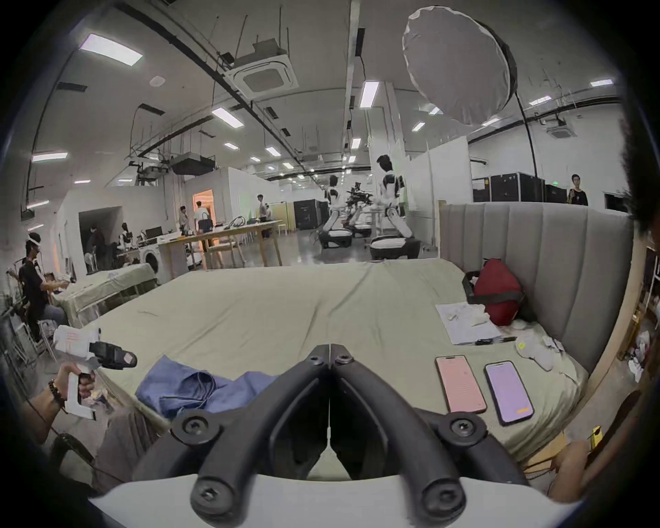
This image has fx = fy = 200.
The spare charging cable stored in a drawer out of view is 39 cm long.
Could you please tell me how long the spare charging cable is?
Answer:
The spare charging cable is 39 cm long.
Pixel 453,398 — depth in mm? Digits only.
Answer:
256
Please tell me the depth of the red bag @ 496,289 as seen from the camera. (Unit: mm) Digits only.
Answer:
450
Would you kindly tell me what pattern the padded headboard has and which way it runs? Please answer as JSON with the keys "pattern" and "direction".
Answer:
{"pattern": "padded channels", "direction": "vertical"}
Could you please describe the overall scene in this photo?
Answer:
A large bed with a pale green cover and a padded headboard stands in a spacious indoor room, with a few items such as phones and a folded or crumpled blue cloth lying on it. Dark gripper jaws fill the lower middle of the view. Behind the bed are several people, tables and some robot-like machines under bright ceiling lights.
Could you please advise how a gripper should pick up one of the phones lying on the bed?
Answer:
Grip it gently by its opposite side edges, avoiding pressure on the screen.
